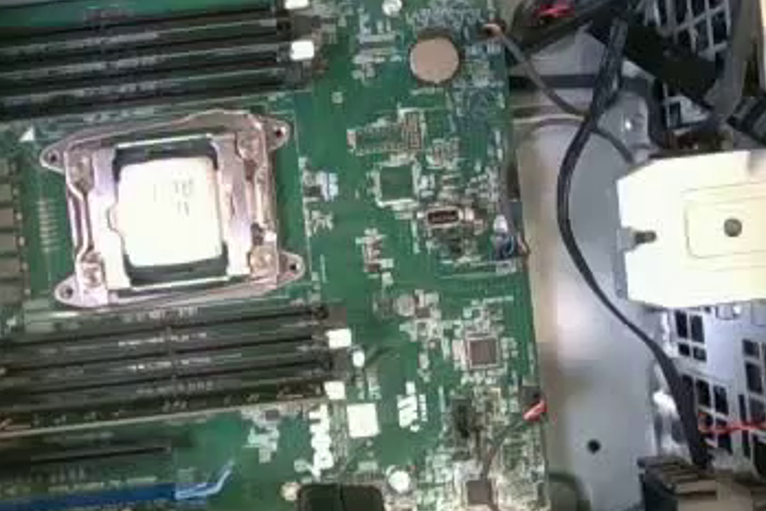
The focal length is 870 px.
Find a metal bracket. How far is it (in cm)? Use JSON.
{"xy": [723, 226], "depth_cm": 27.7}
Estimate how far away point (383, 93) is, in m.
0.354
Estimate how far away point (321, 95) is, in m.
0.354
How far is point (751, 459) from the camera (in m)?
0.313
